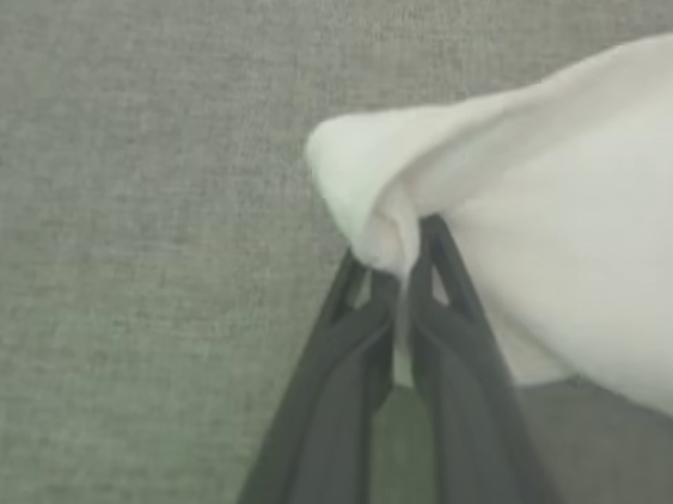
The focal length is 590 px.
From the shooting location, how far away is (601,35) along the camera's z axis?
136 mm

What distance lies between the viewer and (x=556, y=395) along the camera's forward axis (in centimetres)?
10.6

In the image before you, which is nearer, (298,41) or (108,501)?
(108,501)

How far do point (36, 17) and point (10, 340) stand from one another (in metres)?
0.080

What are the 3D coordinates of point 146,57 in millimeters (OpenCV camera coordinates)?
(-45, -46, 140)

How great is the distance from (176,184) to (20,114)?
0.041 m

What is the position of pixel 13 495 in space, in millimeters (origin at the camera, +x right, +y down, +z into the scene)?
(-53, 40, 108)

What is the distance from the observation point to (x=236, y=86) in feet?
0.445

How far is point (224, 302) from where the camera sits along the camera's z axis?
4.61 inches

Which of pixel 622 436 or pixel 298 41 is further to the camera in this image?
pixel 298 41

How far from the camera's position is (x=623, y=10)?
139mm

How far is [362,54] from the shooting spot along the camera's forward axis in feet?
0.451

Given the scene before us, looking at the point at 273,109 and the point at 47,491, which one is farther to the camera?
the point at 273,109

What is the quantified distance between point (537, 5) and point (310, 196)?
8.0cm

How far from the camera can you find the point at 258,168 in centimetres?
12.7

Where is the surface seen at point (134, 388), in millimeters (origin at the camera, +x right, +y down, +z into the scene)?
(-36, 24, 113)

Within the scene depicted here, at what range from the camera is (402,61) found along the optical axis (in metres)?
0.136

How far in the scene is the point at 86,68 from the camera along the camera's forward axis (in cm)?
14.0

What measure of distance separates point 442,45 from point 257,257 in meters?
0.068

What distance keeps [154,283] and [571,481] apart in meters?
0.085

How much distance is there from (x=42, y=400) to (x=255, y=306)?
40 millimetres
